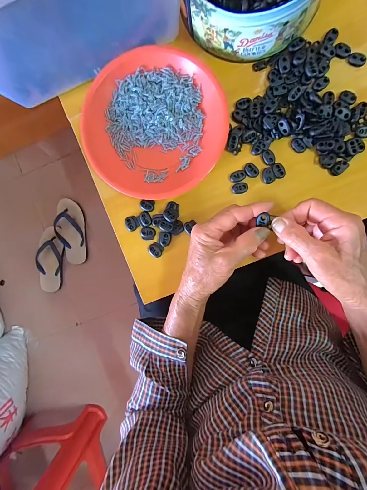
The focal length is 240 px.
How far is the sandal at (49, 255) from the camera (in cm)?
87.5
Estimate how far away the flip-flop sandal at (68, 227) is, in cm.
85.7
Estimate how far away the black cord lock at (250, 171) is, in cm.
32.8
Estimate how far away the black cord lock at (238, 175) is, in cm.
33.0
